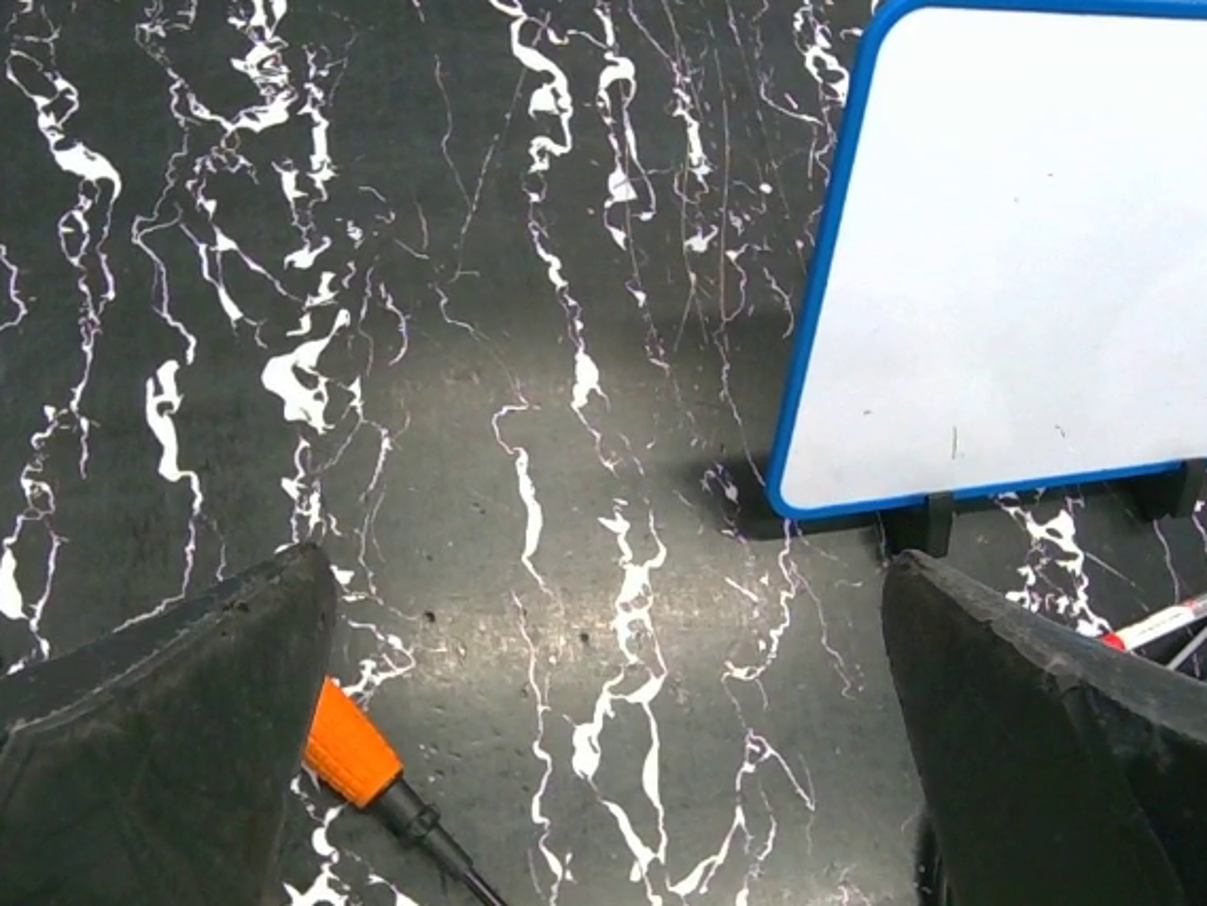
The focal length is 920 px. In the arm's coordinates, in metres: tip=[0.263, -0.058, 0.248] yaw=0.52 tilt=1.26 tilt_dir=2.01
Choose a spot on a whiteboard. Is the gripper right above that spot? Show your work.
Whiteboard: at (1140, 177)
Where the gripper would land: (464, 707)
Gap right in the picture ~ 0.228 m
Gap up in the picture ~ 0.185 m
Picture right, in the arm's axes = (cos(yaw), sin(yaw)) = (cos(0.52), sin(0.52)) = (0.868, 0.497)
Picture up, in the arm's axes = (-sin(yaw), cos(yaw)) = (-0.497, 0.868)
Move = gap right * picture right + gap up * picture up = 0.228 * (0.868, 0.497) + 0.185 * (-0.497, 0.868) = (0.106, 0.274) m
Target = tip + move = (0.263, -0.058) + (0.106, 0.274) = (0.369, 0.216) m
Distance to move = sqrt(0.106**2 + 0.274**2) = 0.294 m
Lined up (within 0.02 m)? 0.294 >= 0.02, so no
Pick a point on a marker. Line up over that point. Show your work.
Marker: at (1176, 616)
Where the gripper would land: (464, 707)
Gap right in the picture ~ 0.342 m
Gap up in the picture ~ 0.051 m
Picture right, in the arm's axes = (cos(yaw), sin(yaw)) = (cos(0.52), sin(0.52)) = (0.868, 0.497)
Picture up, in the arm's axes = (-sin(yaw), cos(yaw)) = (-0.497, 0.868)
Move = gap right * picture right + gap up * picture up = 0.342 * (0.868, 0.497) + 0.051 * (-0.497, 0.868) = (0.272, 0.214) m
Target = tip + move = (0.263, -0.058) + (0.272, 0.214) = (0.535, 0.156) m
Distance to move = sqrt(0.272**2 + 0.214**2) = 0.346 m
Lined up before moving (within 0.02 m)? 0.346 >= 0.02, so no
